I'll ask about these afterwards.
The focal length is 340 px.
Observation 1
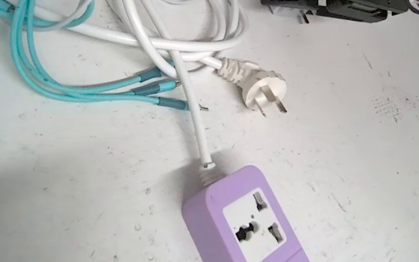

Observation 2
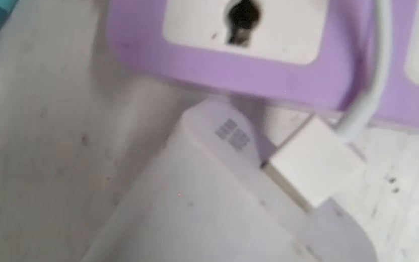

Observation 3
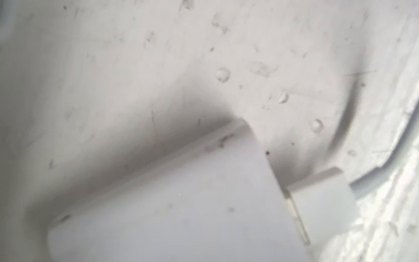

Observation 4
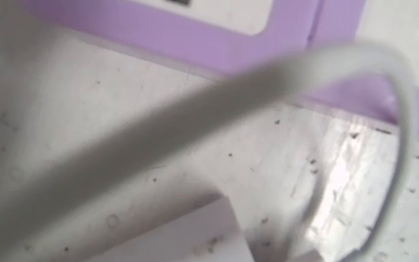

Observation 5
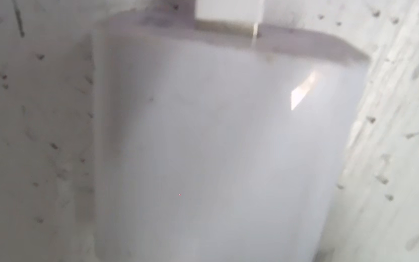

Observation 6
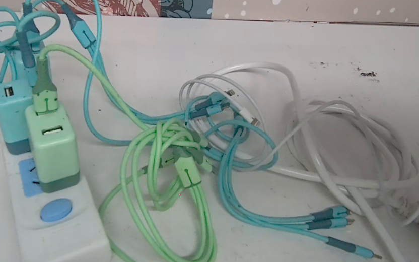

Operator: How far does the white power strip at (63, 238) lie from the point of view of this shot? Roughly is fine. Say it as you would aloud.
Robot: Eight inches.
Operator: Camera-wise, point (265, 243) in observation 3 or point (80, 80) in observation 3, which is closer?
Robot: Point (265, 243) in observation 3.
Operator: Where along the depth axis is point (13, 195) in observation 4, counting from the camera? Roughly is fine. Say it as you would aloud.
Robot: Four inches.
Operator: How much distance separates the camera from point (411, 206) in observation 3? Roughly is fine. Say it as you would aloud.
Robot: Four inches.
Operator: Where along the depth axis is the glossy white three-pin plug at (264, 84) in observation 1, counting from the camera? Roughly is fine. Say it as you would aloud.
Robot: Ten inches.
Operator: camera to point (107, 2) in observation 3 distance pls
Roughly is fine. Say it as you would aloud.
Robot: Four inches.
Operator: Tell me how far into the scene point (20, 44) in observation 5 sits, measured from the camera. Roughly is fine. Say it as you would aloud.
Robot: Four inches.
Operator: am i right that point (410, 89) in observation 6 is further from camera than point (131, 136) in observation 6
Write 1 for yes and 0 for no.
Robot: 1
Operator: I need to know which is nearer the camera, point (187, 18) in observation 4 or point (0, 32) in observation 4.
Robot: Point (187, 18) in observation 4.
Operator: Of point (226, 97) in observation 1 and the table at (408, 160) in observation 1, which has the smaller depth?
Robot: Point (226, 97) in observation 1.
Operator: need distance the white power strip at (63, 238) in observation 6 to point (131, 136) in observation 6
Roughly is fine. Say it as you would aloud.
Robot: Five inches.
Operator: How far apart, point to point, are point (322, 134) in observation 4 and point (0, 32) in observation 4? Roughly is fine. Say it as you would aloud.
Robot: Four inches.
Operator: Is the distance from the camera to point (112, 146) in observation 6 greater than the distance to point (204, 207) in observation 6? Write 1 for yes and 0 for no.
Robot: 1
